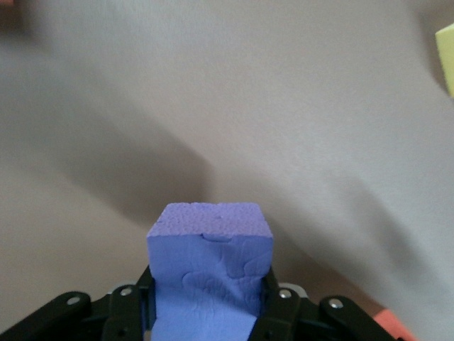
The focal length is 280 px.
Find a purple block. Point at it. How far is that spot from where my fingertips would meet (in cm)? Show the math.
Where the fingertips would meet: at (211, 277), depth ~ 16.4 cm
Purple block: at (210, 250), depth ~ 12.2 cm
Ahead = object depth - fingertip depth = 12.2 - 16.4 = -4.2 cm
Right of the fingertips ~ 0.2 cm
Down from the fingertips ~ -2.8 cm
Total distance = sqrt(ahead**2 + right**2 + down**2) = sqrt((-4.2)**2 + 0.2**2 + (-2.8)**2) = 5.1 cm
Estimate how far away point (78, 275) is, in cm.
25.5
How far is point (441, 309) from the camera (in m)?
0.309
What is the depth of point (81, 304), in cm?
10.5
